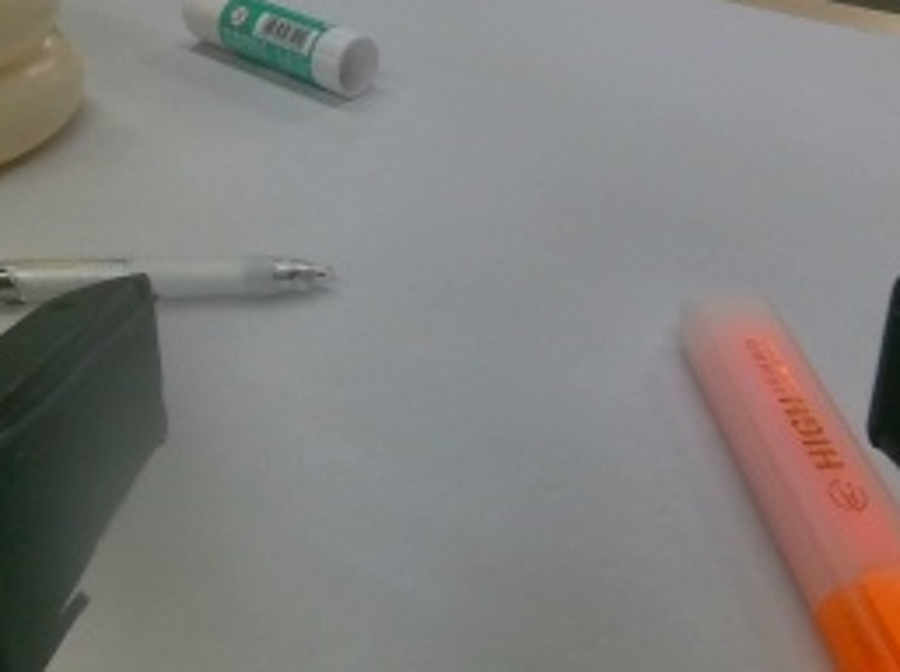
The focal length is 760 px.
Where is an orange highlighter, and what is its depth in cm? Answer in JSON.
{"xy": [894, 621], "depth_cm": 12.7}
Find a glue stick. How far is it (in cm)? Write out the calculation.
Position in the image: (250, 26)
Edge pixels: (269, 63), (290, 11)
Size in the image = sqrt((290 - 269)**2 + (63 - 11)**2) = 56 px
True size ~ 2.3 cm
Distance = focal length * true size / size in the image = 760 * 2.3 / 56 = 31.2 cm
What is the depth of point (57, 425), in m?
0.070
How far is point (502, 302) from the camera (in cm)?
21.1
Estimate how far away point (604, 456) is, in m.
0.170
